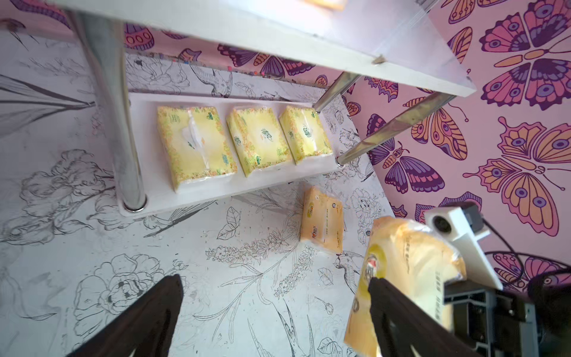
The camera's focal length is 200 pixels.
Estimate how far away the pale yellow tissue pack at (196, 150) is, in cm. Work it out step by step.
Physical span ~ 11.8 cm
Opposite edges: (183, 107), (205, 178)
Span in the image = sqrt((205 - 183)**2 + (178 - 107)**2) = 74 px
Depth = focal length * physical span / span in the image = 200 * 11.8 / 74 = 31.9 cm
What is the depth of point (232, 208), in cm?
41.0
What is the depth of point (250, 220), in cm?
42.0
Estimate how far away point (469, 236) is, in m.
0.207
